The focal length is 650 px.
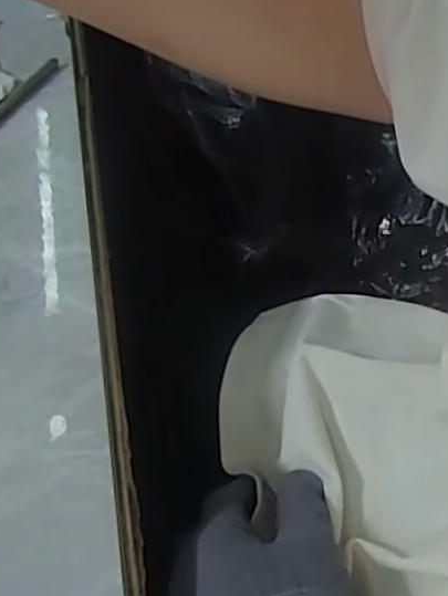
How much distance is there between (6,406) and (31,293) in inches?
2.13

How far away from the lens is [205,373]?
0.628m

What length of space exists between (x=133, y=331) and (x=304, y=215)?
0.647ft

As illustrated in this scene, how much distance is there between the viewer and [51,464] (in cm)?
26.7

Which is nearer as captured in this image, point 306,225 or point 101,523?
point 101,523

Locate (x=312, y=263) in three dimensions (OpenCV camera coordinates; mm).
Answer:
(81, -32, 605)

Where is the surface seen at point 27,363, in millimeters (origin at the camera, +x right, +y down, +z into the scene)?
(-87, 29, 286)

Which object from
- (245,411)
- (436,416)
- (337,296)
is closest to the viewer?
(436,416)

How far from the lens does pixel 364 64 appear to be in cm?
25.7

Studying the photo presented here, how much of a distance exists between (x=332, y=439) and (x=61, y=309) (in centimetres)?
14.7

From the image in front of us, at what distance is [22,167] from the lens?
0.335m

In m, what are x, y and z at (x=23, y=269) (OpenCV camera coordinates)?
(-0.095, -0.014, 0.306)

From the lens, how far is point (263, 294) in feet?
2.033

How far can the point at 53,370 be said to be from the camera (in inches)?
11.16

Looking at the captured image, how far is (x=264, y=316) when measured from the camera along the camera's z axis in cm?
42.5

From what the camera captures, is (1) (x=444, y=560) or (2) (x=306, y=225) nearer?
(1) (x=444, y=560)

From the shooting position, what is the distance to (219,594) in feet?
0.862

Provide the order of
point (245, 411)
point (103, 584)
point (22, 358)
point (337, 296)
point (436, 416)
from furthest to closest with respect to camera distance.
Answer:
point (337, 296) → point (245, 411) → point (436, 416) → point (22, 358) → point (103, 584)

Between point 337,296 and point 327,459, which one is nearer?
point 327,459

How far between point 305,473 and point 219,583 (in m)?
0.078

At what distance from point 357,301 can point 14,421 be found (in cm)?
21.7

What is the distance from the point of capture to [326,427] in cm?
32.9

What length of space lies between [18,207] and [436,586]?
25.6 centimetres
